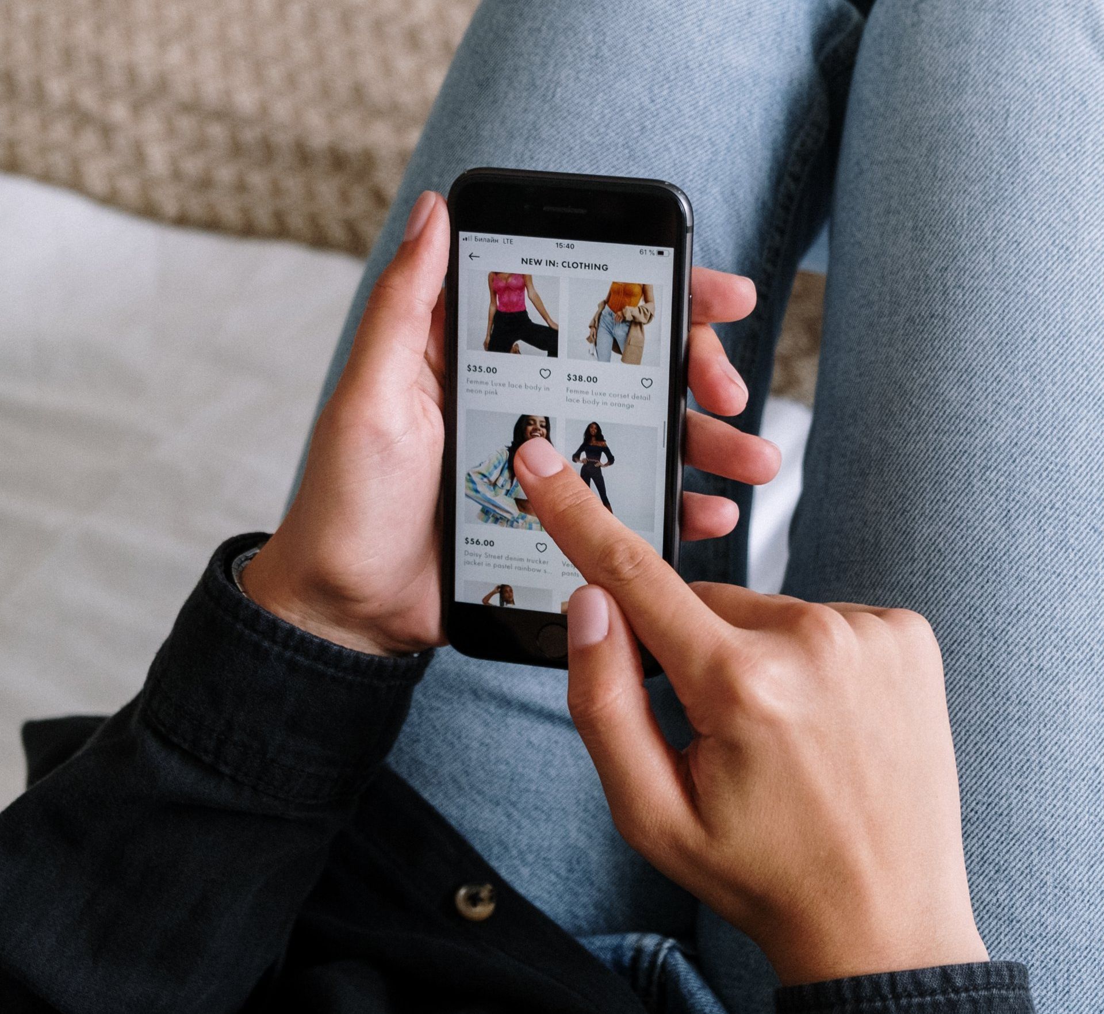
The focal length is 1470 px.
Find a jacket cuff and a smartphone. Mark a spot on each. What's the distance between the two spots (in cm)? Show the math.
Jacket cuff: at (273, 694), depth ≈ 39.9 cm
Smartphone: at (558, 381), depth ≈ 42.5 cm
Gap across the image ≈ 11.6 cm
Depth gap = 42.5 − 39.9 = 2.6 cm
Straight-line distance = √(gap across the image² + depth gap²) = √(11.6² + 2.6²) = 11.9 cm
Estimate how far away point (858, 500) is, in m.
0.452
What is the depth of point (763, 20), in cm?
49.6
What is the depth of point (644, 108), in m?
0.483
